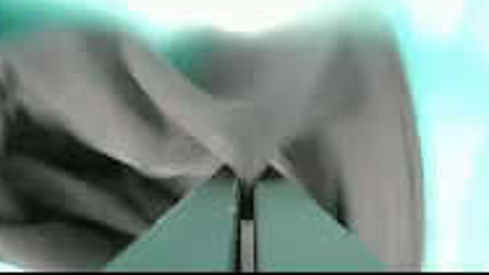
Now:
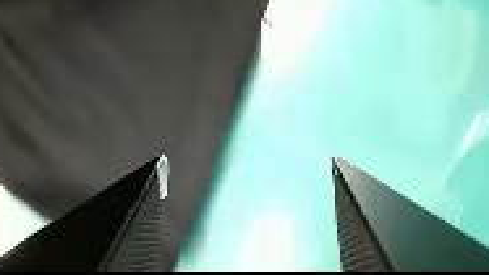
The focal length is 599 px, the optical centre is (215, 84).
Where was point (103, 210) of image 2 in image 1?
on the gripper
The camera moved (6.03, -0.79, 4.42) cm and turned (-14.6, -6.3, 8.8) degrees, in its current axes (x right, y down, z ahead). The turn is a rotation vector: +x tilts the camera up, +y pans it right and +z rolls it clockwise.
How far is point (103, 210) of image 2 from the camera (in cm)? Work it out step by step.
Same point in image 1: it moves with the camera, so can't triangulate
Depth by eye: about 12.7 cm
